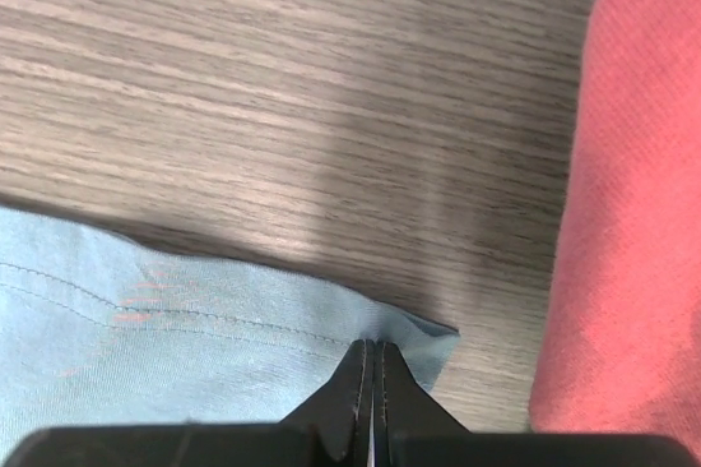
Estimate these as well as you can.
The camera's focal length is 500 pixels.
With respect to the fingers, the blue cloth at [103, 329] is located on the left.
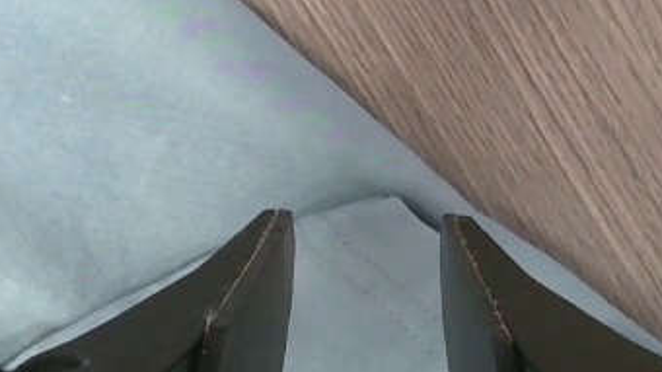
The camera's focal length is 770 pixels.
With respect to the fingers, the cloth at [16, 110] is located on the left.
